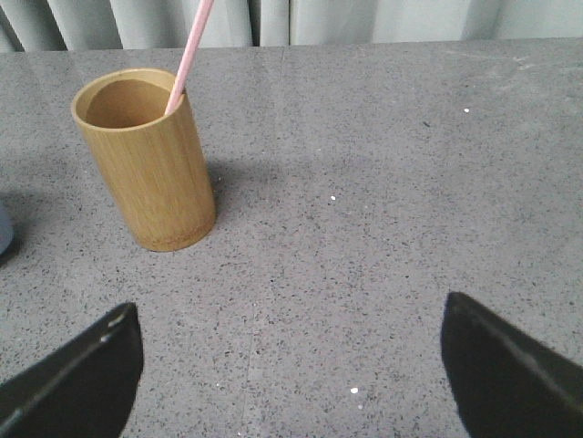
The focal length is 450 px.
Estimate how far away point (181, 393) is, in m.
0.30
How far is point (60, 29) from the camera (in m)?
0.65
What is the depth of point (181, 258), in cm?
37.8
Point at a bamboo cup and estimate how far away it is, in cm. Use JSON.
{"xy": [150, 161], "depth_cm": 31.0}
